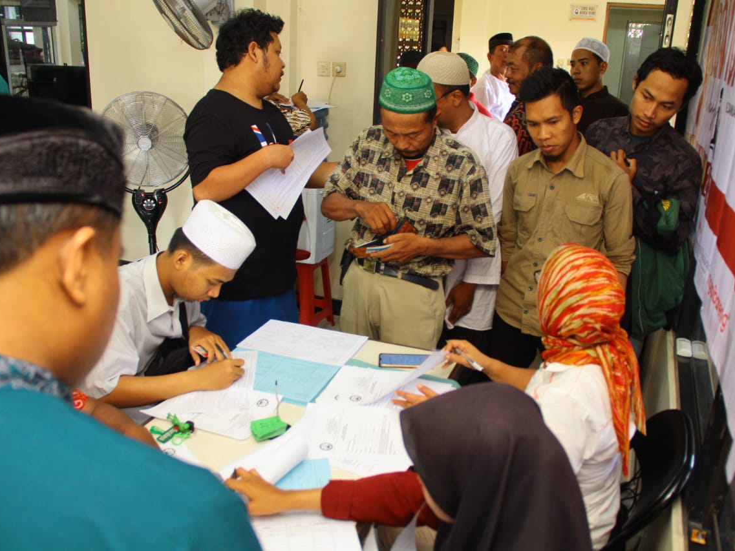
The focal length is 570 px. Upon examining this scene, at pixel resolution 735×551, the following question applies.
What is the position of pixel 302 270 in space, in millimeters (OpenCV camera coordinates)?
(-384, -31, 3416)

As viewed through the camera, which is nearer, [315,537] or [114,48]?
[315,537]

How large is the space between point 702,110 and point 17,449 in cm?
264

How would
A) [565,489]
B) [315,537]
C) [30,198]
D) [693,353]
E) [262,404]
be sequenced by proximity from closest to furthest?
[30,198] → [565,489] → [315,537] → [262,404] → [693,353]

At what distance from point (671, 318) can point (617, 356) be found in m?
1.11

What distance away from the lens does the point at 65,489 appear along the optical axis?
43 cm

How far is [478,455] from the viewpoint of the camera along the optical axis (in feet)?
2.91

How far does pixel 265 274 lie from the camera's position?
2.18m

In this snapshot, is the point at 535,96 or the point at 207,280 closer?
the point at 207,280

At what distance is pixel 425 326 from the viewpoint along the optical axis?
7.09ft

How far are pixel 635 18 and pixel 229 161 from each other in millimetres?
5768

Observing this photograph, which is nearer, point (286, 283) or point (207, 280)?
point (207, 280)

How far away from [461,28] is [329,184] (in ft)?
17.6

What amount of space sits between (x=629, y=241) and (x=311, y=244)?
1.89 m

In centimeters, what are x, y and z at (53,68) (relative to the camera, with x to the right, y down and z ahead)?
(-210, -139, 387)

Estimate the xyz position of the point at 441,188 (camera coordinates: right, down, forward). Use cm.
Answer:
(27, -31, 205)

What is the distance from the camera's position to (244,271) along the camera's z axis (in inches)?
84.3

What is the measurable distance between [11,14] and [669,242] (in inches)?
183

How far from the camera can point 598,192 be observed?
201 cm

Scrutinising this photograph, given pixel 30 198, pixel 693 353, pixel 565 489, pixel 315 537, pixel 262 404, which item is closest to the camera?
pixel 30 198

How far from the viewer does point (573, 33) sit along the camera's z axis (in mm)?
6300

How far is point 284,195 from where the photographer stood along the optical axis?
7.09ft

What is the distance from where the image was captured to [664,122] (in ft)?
6.84
